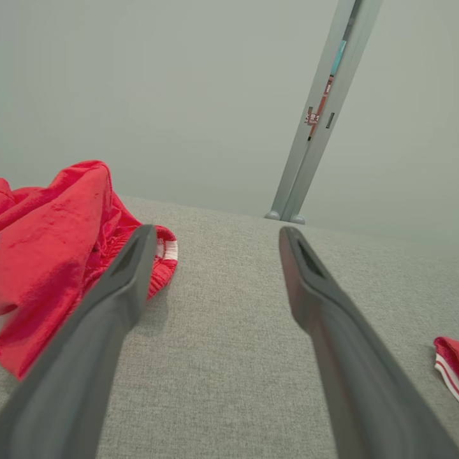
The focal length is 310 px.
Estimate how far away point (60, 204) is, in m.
0.206
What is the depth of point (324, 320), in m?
0.072
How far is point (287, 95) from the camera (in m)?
0.648
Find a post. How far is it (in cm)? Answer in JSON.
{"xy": [308, 153], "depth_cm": 71.3}
